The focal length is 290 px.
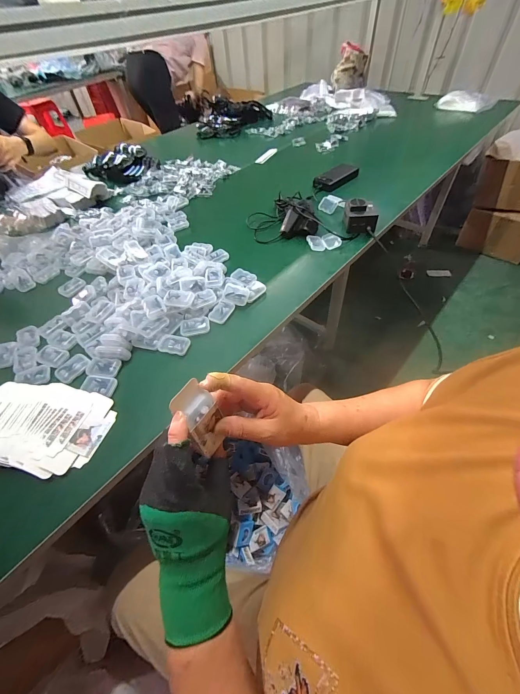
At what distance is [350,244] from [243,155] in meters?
0.93

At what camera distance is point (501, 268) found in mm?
1622

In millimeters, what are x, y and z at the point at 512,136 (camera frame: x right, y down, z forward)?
(1295, -1081, 1467)

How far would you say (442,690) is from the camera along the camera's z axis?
0.420ft

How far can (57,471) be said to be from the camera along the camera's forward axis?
15.59 inches

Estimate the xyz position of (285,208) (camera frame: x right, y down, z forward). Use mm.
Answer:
(71, -375, 777)

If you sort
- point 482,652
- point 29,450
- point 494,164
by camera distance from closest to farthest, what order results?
point 482,652, point 29,450, point 494,164

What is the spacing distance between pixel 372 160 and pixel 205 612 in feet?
4.95

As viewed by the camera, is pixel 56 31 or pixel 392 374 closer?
pixel 56 31

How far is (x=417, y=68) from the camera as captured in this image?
139.3cm

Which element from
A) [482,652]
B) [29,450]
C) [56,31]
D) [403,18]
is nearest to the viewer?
[482,652]

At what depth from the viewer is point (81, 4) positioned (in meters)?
0.48

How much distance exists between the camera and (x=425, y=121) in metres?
1.24

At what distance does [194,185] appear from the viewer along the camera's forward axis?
920 mm

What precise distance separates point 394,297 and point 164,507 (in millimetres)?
1568

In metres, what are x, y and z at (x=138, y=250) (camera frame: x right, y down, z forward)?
(-0.287, -0.229, 0.677)

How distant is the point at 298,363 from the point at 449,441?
1.08 meters

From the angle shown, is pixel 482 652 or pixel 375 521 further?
pixel 375 521

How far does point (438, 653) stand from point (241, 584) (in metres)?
0.44

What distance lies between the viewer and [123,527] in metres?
0.64

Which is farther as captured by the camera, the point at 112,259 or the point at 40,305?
the point at 40,305

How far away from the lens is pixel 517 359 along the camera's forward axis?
9.04 inches

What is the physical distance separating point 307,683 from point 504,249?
2128 mm
